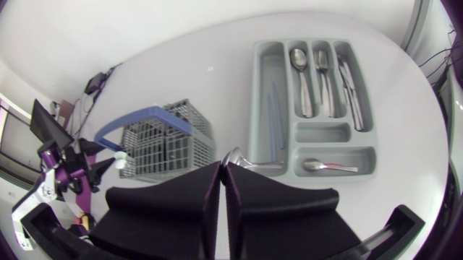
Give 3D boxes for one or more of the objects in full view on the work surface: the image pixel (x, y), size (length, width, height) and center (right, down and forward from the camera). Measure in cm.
1. gray cutlery basket: [168, 142], [28.8, 15.0, 21.3], [-19.7, 4.7, 33.7] cm
2. gray cutlery tray: [323, 138], [35.6, 30.3, 5.7], [19.4, -6.7, 32.9] cm

